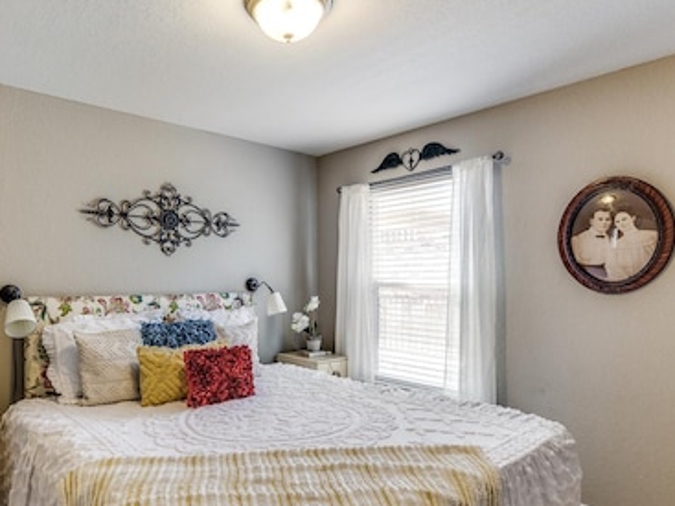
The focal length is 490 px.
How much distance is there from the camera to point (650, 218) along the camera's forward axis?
2653 millimetres

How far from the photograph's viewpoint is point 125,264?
296cm

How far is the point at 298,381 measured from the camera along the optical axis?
2.79m

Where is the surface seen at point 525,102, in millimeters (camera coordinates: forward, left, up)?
(3136, -1082, 881)

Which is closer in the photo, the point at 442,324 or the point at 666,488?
the point at 666,488

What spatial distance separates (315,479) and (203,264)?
2212 millimetres

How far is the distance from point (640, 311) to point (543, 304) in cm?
47

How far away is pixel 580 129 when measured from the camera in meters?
2.93

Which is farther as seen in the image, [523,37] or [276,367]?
[276,367]

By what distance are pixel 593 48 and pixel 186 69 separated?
77.0 inches

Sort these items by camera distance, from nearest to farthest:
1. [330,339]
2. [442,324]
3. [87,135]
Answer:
1. [87,135]
2. [442,324]
3. [330,339]

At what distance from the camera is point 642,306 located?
268cm

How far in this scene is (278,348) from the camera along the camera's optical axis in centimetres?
393

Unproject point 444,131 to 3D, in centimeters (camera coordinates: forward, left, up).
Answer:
(349, -69, 81)

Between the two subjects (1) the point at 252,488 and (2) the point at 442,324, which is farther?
(2) the point at 442,324

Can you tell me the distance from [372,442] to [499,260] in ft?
5.68

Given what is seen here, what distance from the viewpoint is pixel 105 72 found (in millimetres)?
2451

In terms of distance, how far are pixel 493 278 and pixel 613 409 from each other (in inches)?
36.3

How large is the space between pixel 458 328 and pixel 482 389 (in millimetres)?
399

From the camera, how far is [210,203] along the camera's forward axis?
11.4 feet

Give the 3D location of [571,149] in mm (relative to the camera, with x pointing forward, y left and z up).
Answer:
(2959, -1270, 559)

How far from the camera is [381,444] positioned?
1819mm

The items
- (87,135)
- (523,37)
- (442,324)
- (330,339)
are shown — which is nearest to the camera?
(523,37)
